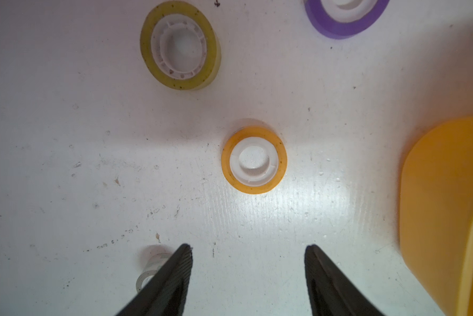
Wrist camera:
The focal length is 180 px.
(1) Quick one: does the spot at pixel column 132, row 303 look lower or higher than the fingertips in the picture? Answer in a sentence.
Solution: The spot at pixel column 132, row 303 is lower in the picture.
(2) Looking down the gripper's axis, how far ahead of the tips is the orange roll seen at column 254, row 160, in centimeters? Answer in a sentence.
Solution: Measured along the approach axis, the fingertips are short of the orange roll seen at column 254, row 160 by 7.0 centimeters.
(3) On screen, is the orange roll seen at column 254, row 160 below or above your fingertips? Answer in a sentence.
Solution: The orange roll seen at column 254, row 160 appears above the fingertips in the image.
